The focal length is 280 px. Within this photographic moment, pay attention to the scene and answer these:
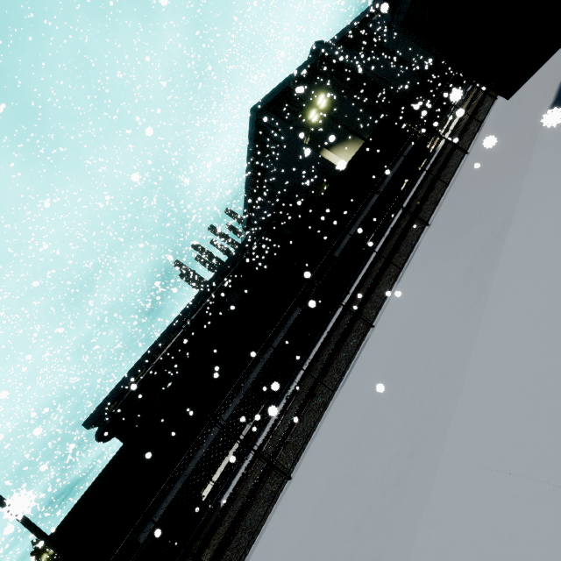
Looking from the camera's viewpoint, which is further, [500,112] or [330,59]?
[330,59]

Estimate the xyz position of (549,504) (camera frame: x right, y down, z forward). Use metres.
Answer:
(1.71, 1.43, 1.79)

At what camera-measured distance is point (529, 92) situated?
966 centimetres

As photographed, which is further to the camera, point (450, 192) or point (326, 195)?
point (326, 195)

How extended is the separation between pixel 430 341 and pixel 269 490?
5.03 m

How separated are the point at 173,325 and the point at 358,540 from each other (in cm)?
2731

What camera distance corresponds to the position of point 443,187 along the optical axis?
1035cm

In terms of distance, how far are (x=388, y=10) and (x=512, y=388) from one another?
2091 inches

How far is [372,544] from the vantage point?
345cm

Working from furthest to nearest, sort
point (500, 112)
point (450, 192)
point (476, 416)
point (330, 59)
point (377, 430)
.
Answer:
point (330, 59), point (500, 112), point (450, 192), point (377, 430), point (476, 416)

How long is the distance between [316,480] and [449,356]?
3.22m

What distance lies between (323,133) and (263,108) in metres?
6.39

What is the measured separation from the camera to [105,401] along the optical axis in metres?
25.1

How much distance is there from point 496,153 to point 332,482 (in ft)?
33.4

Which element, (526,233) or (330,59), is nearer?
(526,233)

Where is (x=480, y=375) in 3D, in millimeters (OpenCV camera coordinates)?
(2112, 1003, 2957)

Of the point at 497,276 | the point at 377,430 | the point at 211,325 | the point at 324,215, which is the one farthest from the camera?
the point at 211,325

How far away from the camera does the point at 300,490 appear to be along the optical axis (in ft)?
17.7

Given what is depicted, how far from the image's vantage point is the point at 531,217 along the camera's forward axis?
3.95 metres

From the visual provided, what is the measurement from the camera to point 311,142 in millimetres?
26875

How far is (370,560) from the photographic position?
333 centimetres

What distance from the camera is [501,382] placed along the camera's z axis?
2.69m

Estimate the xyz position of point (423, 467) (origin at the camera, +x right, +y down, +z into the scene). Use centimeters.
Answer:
(181, 236, 353)
